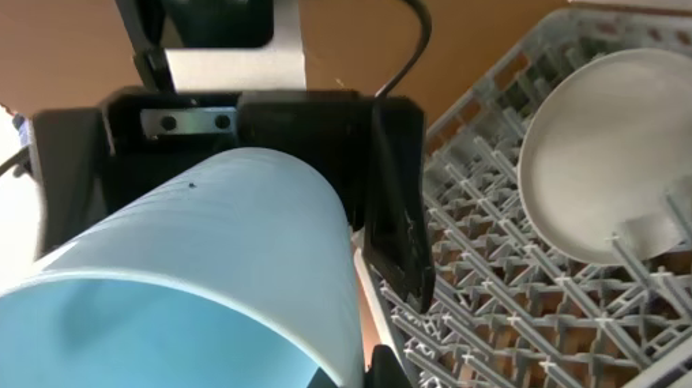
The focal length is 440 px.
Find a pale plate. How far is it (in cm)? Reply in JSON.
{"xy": [634, 121], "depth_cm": 38.6}
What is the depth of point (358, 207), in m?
0.190
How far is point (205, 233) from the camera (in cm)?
7.9
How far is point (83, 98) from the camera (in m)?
0.736
